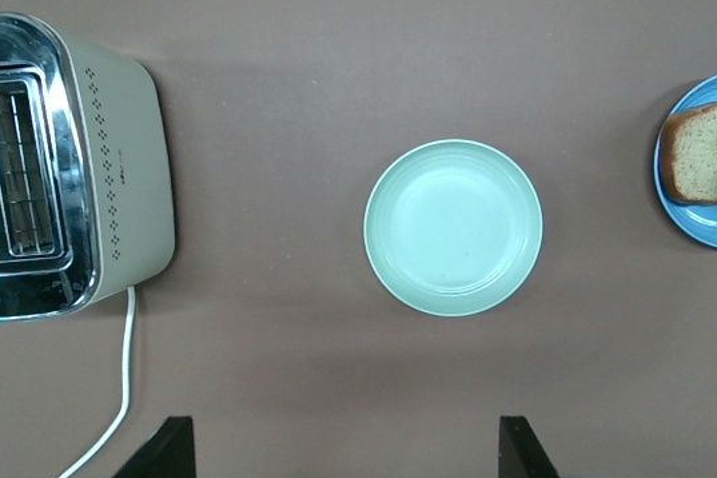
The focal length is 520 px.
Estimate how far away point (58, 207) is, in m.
0.421
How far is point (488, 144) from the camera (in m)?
0.590
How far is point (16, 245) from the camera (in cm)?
42.7
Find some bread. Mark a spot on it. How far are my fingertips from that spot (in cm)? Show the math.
Where the fingertips would meet: pixel (348, 426), depth: about 16.4 cm
Bread: pixel (704, 158), depth: about 55.4 cm
Forward = object depth - fingertip depth = 55.4 - 16.4 = 39.0 cm
Right of the fingertips: about 35.9 cm
Down from the fingertips: about -14.1 cm
Straight-line distance = sqrt(forward^2 + right^2 + down^2) = sqrt(39.0^2 + 35.9^2 + (-14.1)^2) = 54.9 cm
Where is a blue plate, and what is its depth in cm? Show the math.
Position in the image: (451, 215)
Edges: (363, 228), (541, 228)
Size in pixels = 541 - 363 = 178 px
True size: about 20.0 cm
Distance = focal length * true size / size in pixels = 520 * 20.0 / 178 = 58.4 cm
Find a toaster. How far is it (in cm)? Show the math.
Position in the image: (60, 111)
Edges: (62, 34), (62, 314)
Size in pixels = 314 - 34 = 280 px
True size: about 23.1 cm
Distance = focal length * true size / size in pixels = 520 * 23.1 / 280 = 42.9 cm
